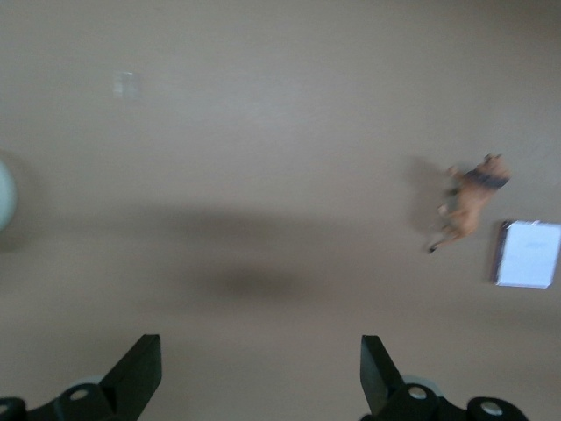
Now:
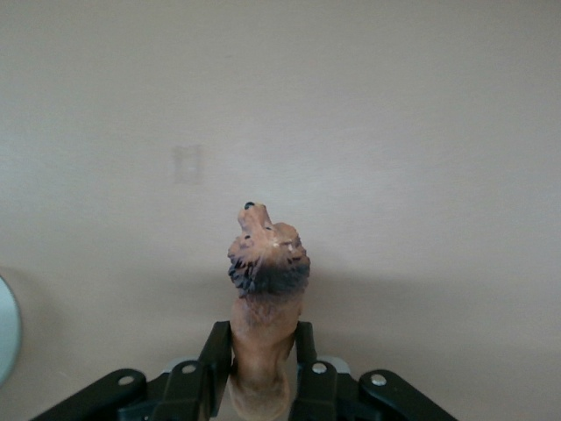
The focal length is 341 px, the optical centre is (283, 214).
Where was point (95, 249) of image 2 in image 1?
[68, 141]
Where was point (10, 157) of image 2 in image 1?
out of view
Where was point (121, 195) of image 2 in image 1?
[84, 105]
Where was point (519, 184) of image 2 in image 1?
[337, 117]
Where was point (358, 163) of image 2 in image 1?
[243, 96]
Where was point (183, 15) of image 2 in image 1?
out of view
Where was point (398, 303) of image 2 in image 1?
[262, 183]
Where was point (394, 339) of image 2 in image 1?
[259, 204]
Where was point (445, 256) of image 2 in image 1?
[291, 157]
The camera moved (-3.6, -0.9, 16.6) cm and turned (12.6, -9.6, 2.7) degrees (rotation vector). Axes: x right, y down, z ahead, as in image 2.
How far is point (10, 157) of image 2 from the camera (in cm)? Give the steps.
Same point in image 1: out of view, so can't triangulate
Estimated depth ≈ 25.5 cm
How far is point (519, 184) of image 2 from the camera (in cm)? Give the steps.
Same point in image 1: (337, 117)
Lens distortion: small
Without the rotation = (337, 117) rotated by (-12.6, 9.6, -2.7) degrees = (392, 189)
Disparity in x = 392 - 519 = -127 px
Pixels from centre = 392 - 283 = 109 px
Depth = (focal length × move right - pixels from centre × move ahead) / disparity = (341 × (-3.6) - 109 × 16.6) / (-127) = (-1227.6 - 1809.4) / (-127) = -3037 / (-127) = 23.9 cm
